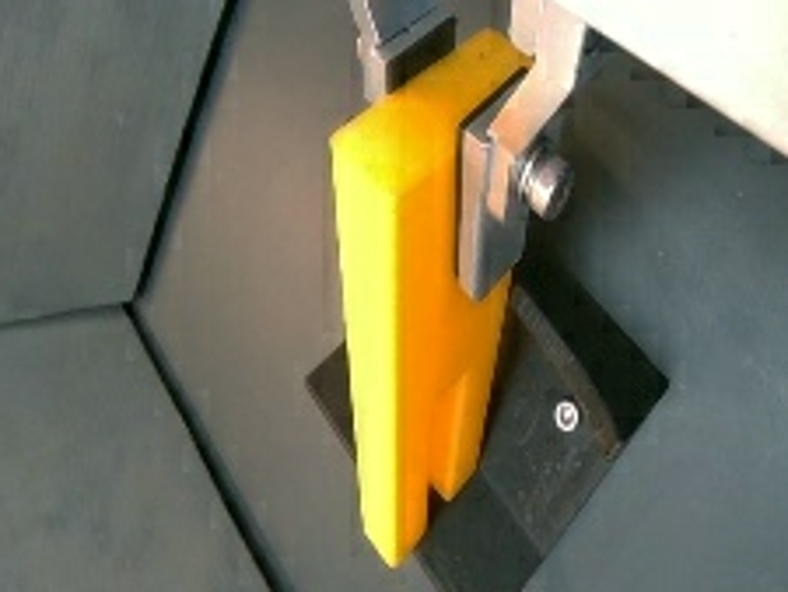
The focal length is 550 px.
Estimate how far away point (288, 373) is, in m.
0.32
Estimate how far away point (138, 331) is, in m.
0.41
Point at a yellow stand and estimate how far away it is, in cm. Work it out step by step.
Pixel: (422, 355)
Edge pixels: (390, 561), (433, 69)
Apparent size = √((433 − 390)² + (561 − 69)²) = 494 px
Real size ≈ 15.1 cm
Depth = focal length × real size ÷ apparent size = 550 × 15.1 ÷ 494 = 16.8 cm
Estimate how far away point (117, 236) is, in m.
0.37
